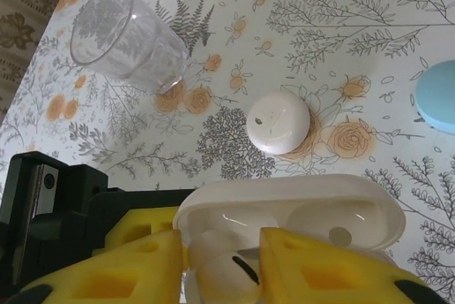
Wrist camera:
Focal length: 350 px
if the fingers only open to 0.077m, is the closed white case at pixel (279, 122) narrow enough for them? Yes.
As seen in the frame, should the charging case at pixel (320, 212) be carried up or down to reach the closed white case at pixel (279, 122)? up
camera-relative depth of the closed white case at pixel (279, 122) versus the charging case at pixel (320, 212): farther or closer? farther
